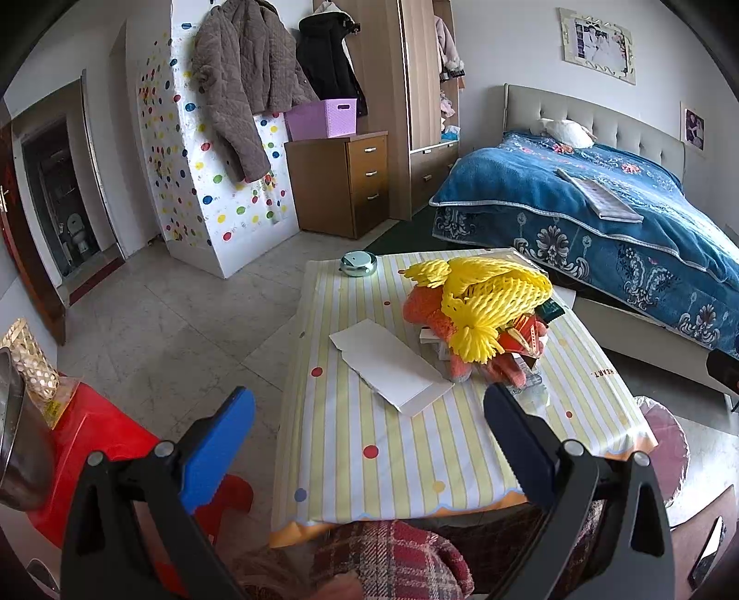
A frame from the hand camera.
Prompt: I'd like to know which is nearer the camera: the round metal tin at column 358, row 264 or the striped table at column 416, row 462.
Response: The striped table

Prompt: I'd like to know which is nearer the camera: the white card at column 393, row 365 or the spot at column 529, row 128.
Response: The white card at column 393, row 365

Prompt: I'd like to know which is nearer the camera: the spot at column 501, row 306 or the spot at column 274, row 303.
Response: The spot at column 501, row 306

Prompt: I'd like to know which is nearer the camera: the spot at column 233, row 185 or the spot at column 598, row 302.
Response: The spot at column 598, row 302

